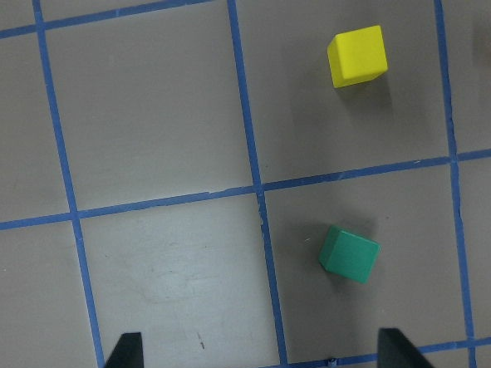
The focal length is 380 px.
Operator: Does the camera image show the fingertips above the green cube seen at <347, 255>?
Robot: No.
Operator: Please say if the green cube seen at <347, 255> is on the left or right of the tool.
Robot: Right.
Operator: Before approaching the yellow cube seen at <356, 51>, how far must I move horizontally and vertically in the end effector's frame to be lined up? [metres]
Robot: Right by 0.130 m and up by 0.192 m.
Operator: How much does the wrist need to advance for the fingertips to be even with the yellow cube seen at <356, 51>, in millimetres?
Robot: 282 mm.
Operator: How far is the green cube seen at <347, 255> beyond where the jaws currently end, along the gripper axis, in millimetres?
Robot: 286 mm.
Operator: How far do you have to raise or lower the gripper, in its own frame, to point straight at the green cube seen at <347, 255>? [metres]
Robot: Down by 0.037 m.
